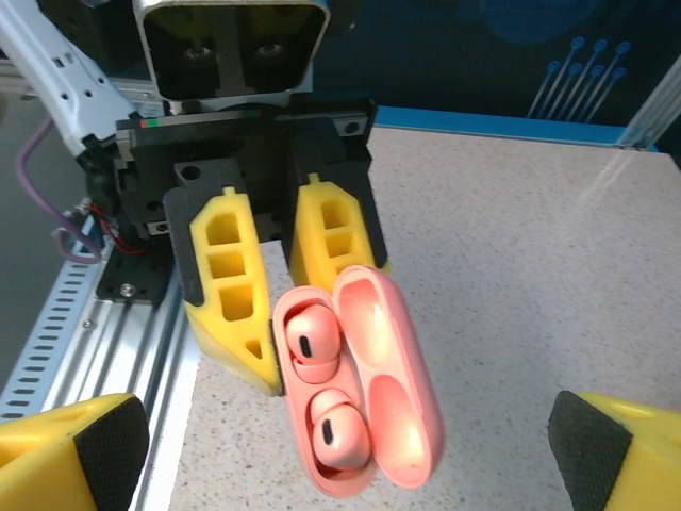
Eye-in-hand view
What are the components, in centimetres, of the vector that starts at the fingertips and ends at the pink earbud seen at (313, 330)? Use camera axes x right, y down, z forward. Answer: -0.9, -1.5, 2.2
